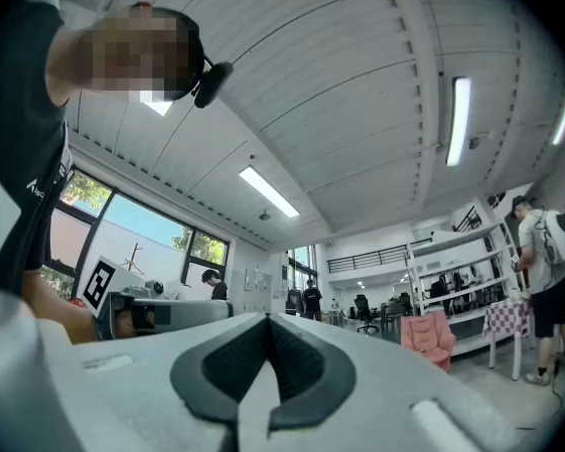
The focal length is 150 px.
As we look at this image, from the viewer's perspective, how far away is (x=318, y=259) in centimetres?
612.9

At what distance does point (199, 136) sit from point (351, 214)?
123.42 inches

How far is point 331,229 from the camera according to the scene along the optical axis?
3416 mm

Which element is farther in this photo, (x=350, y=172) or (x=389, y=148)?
(x=350, y=172)

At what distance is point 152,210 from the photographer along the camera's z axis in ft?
7.474

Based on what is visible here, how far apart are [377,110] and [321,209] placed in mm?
1926

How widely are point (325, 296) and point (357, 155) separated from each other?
536.3 cm

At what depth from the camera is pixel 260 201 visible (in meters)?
2.819

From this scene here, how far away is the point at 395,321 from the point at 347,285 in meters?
2.506

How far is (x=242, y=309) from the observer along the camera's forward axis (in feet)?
8.361

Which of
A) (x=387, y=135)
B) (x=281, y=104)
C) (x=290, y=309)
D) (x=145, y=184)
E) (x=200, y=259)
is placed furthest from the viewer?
(x=290, y=309)

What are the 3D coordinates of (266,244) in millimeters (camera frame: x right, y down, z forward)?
(-458, 518, 4297)

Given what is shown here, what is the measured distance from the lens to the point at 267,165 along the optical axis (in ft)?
6.879

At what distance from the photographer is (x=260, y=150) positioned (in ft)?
5.656

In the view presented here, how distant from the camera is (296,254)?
5.565 metres

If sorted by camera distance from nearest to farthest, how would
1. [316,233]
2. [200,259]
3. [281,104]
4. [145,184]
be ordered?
[281,104], [145,184], [200,259], [316,233]

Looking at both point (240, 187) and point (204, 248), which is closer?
point (240, 187)

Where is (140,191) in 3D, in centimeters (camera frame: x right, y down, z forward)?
(-235.3, -61.6, 192.1)

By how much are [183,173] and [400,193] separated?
3.863 m

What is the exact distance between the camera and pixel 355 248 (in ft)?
20.204

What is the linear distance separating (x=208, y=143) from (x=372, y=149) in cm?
215.3

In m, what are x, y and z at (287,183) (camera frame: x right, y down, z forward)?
(0.085, -0.681, 2.419)

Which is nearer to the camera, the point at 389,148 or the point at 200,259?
the point at 389,148
